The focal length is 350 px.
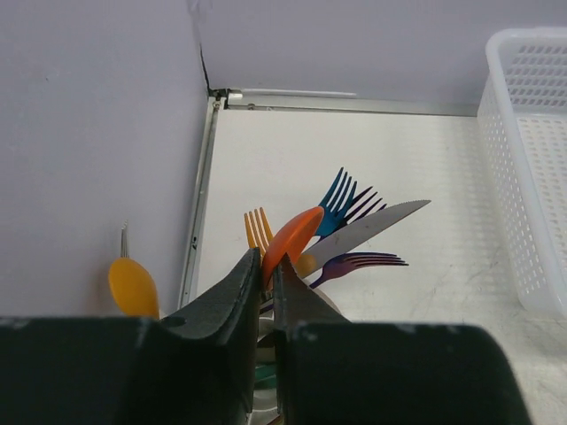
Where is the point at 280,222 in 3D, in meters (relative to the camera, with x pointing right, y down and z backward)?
(-0.001, 0.007, -0.415)

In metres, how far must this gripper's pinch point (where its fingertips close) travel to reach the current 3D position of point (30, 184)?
0.119

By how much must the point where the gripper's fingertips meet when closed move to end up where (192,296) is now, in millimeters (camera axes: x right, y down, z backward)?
(-102, 79, -270)

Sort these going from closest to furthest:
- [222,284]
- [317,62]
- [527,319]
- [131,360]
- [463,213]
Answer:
[131,360]
[222,284]
[527,319]
[463,213]
[317,62]

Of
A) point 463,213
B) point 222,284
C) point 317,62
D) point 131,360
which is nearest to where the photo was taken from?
point 131,360

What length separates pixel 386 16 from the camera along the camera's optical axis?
1.287ft

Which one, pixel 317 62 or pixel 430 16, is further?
pixel 317 62

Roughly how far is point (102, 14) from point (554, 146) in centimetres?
53.2

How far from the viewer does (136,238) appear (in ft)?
0.955

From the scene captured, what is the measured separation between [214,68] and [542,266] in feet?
1.437

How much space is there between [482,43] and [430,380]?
50.4 centimetres

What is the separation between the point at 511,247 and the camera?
0.379m

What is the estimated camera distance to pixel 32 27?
0.522ft

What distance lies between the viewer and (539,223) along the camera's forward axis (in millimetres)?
303

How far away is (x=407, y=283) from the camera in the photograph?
15.19 inches

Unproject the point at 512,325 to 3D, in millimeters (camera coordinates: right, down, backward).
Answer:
(247, 116, -368)

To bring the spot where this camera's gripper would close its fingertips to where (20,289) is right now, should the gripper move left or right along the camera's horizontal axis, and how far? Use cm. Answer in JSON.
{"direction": "left", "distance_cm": 11.5}

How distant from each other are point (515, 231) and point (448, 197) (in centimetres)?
8.7

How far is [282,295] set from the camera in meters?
0.094

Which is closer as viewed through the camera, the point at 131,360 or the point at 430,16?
the point at 131,360

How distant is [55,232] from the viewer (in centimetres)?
18.2

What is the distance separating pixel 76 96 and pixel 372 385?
0.221 m

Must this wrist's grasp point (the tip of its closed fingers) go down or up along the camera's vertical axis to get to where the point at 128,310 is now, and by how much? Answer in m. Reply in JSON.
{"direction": "down", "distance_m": 0.041}

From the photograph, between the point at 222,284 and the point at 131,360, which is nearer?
the point at 131,360

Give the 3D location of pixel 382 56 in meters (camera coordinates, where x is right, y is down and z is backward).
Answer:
(0.129, -0.205, -0.443)

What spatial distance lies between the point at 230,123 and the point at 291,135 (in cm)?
8.5

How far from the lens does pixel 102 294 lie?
0.233 metres
